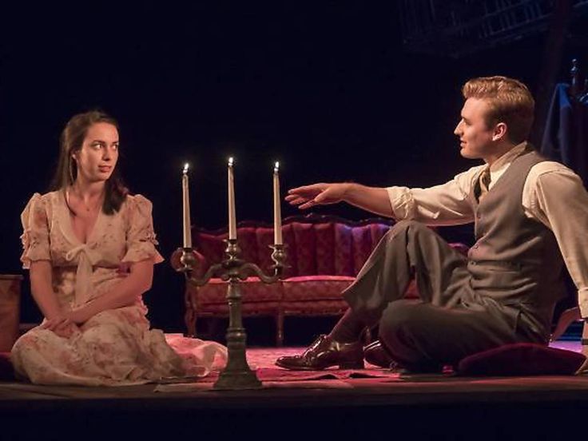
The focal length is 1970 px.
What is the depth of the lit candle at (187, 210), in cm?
543.0
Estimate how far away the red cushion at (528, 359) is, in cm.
610.2
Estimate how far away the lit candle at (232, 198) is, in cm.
537.9
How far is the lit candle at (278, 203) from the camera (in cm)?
543.0
